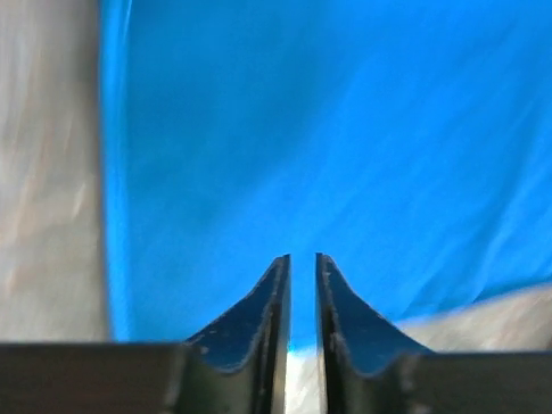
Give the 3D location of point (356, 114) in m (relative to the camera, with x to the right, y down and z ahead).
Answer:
(0.039, -0.045, 0.215)

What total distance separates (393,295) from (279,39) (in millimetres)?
183

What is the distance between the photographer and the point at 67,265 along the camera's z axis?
0.188m

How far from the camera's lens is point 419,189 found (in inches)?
10.16

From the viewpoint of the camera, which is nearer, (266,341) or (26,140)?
(266,341)

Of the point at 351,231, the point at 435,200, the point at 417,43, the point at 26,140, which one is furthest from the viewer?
the point at 435,200

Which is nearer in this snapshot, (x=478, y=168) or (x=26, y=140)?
(x=26, y=140)

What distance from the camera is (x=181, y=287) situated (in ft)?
0.710

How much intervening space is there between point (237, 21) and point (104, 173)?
3.08 inches

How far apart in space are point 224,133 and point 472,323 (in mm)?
281

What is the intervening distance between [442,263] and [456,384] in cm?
28.9

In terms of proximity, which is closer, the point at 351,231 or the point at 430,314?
the point at 351,231

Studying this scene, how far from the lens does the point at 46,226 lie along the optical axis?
17.7cm

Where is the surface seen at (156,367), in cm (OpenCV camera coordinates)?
(-0.9, 1.2, 3.4)

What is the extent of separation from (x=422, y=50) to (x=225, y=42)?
10.1 centimetres

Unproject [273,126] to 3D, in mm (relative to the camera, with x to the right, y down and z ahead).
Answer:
(-1, -36, 199)

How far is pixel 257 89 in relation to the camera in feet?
0.619

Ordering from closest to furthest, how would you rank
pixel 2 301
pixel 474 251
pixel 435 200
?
pixel 2 301, pixel 435 200, pixel 474 251

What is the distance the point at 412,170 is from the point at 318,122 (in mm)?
73

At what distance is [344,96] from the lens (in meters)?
0.207

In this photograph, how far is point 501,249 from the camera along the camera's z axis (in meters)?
0.326

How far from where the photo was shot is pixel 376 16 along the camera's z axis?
19.6 centimetres

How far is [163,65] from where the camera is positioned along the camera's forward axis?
0.555 ft
